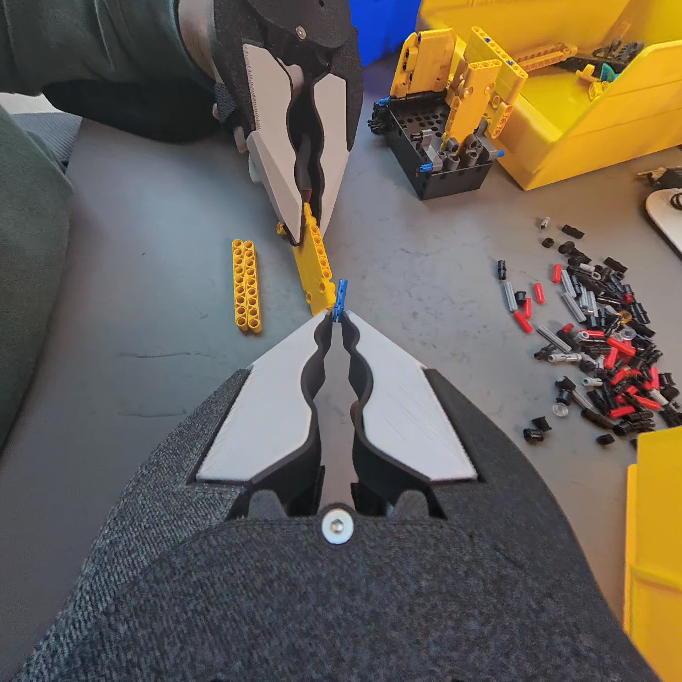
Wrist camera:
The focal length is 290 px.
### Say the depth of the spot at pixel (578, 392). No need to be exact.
0.18 meters

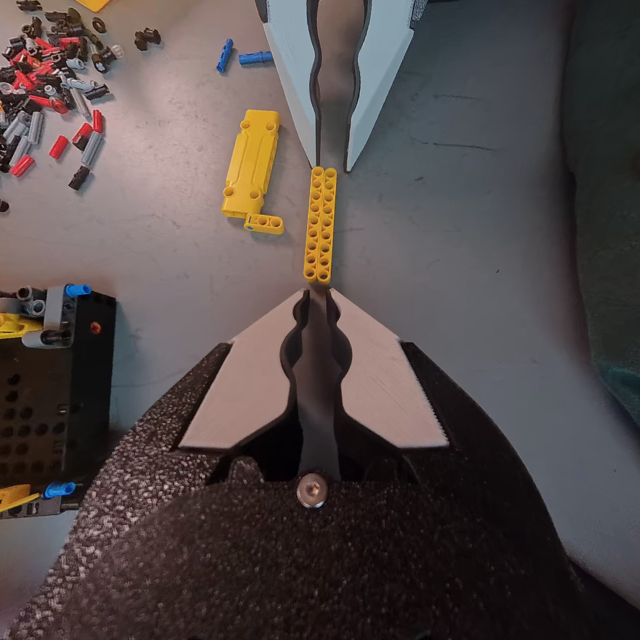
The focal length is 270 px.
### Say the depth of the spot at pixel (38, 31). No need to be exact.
0.20 meters

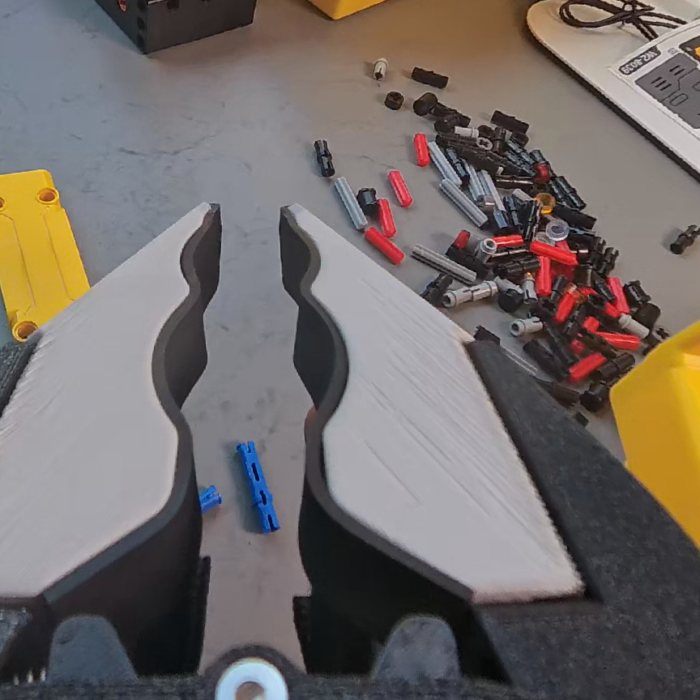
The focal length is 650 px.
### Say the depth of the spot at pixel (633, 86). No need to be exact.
0.33 meters

